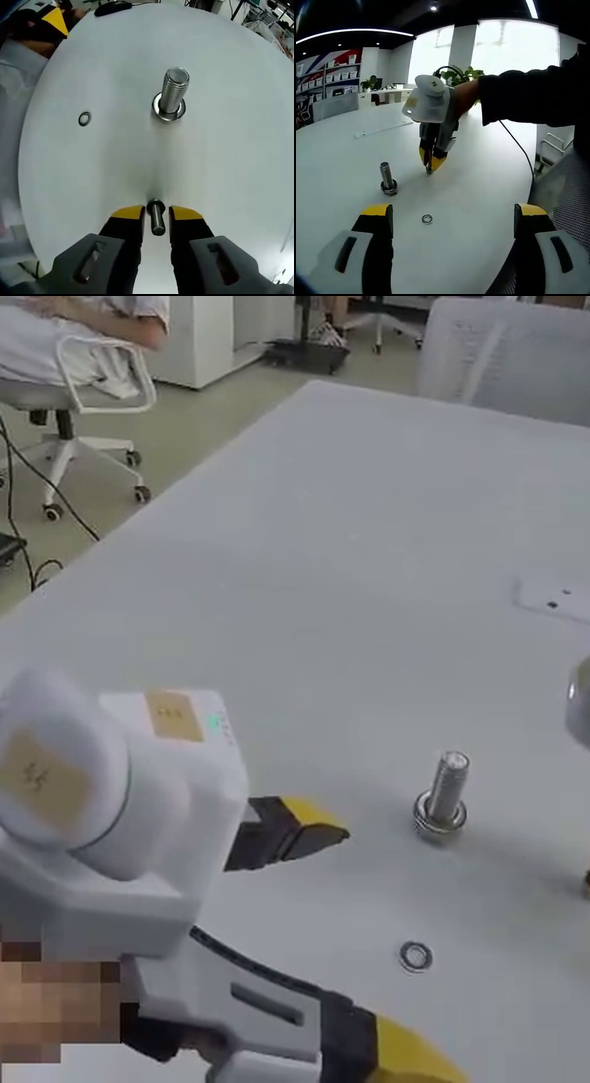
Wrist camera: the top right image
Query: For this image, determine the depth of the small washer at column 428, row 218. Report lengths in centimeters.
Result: 19.8 cm.
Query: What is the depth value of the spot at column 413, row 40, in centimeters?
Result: 322.5 cm.
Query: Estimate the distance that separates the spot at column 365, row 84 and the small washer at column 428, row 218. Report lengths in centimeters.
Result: 323.4 cm.
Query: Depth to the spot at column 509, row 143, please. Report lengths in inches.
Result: 21.3 in.
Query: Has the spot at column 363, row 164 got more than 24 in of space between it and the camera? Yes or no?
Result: No.
